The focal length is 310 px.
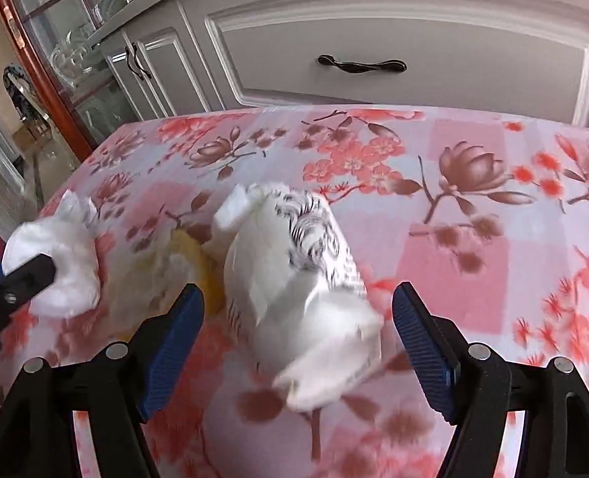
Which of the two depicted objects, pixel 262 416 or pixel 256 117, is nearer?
pixel 262 416

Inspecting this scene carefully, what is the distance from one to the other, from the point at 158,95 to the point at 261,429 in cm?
95.2

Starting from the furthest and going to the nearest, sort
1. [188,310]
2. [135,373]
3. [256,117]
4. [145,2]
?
[145,2] > [256,117] > [188,310] > [135,373]

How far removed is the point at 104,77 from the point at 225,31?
1048mm

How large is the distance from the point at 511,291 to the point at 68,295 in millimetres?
251

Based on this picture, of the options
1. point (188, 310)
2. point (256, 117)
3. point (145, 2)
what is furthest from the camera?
point (145, 2)

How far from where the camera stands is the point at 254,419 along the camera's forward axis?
119 millimetres

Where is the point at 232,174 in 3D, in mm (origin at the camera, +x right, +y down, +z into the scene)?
(-49, -50, 237)

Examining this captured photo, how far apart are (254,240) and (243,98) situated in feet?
1.75

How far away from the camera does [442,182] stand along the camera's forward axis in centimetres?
17.2

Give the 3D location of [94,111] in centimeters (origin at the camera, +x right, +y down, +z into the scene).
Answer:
(-91.3, -55.3, 112.2)

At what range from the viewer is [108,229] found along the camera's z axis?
0.24m

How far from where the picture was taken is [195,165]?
0.26 metres

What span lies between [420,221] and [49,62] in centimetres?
145.7

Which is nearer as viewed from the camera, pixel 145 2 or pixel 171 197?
pixel 171 197

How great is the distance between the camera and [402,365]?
0.12m

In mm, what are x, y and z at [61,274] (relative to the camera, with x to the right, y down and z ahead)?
(-149, 27, 160)

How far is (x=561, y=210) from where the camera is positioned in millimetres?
132

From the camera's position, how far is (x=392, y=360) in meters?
0.12

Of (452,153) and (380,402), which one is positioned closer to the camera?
(380,402)

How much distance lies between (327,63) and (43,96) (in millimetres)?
1230

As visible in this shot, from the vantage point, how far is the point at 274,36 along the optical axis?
0.39 metres

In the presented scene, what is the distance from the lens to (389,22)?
26.7 centimetres
